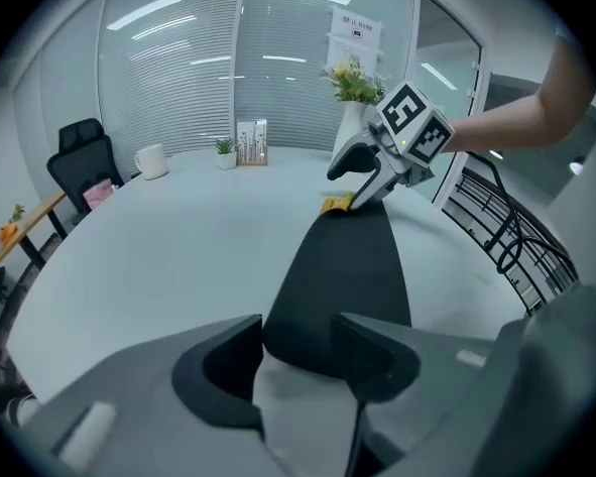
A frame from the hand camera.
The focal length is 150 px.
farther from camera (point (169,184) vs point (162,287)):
Point (169,184).
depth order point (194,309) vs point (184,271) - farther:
Point (184,271).
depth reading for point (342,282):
12.8cm.
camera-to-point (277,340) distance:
10.5cm.
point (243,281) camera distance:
13.8cm.
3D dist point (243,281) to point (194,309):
5.1cm.
